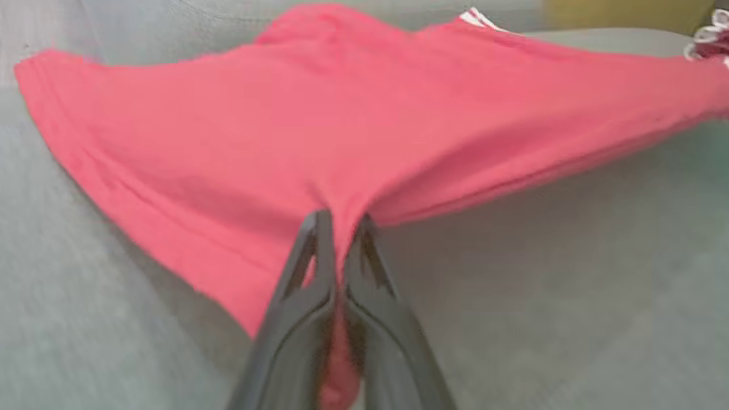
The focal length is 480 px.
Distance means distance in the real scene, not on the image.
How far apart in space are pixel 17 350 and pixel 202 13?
1.275 feet

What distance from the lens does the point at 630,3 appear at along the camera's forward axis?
2.297 ft

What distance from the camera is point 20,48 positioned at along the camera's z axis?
89.7 cm

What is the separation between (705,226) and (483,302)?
0.500ft

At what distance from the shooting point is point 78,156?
7.70 inches

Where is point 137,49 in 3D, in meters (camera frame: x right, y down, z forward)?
(-0.241, -0.165, 0.492)

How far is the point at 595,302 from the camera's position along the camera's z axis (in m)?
0.20

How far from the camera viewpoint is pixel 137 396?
0.452 ft

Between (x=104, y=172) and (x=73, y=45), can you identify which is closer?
(x=104, y=172)

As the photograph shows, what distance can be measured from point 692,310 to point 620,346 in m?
0.05

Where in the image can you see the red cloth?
(337,127)

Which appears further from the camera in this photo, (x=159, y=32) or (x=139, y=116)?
(x=159, y=32)

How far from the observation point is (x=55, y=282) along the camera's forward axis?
15.8cm

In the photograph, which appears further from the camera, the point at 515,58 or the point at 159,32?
the point at 159,32

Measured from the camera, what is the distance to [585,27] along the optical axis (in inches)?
28.83

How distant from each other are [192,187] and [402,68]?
12.5 cm

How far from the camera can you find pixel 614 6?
0.70 meters

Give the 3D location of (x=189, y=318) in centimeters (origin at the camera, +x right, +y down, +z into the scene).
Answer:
(-5.8, 3.8, 15.9)
